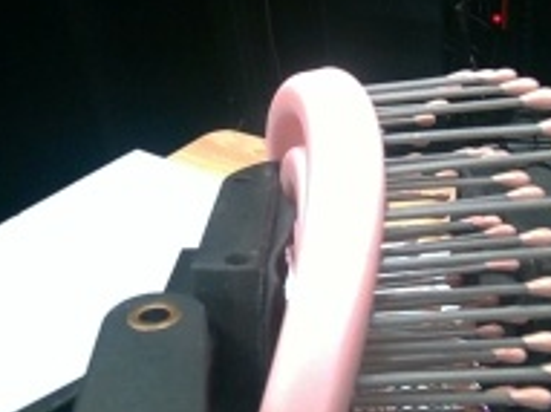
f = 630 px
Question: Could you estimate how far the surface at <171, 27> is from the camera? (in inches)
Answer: Approximately 54.8 in.

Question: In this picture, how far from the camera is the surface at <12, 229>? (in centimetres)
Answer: Roughly 50.5 cm.

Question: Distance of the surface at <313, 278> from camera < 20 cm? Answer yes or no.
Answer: yes

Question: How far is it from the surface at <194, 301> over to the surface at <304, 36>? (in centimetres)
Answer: approx 139.9 cm

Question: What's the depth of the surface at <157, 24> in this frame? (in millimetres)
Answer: Approximately 1363 mm.

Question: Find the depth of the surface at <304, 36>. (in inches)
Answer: The surface at <304, 36> sits about 55.8 in away.

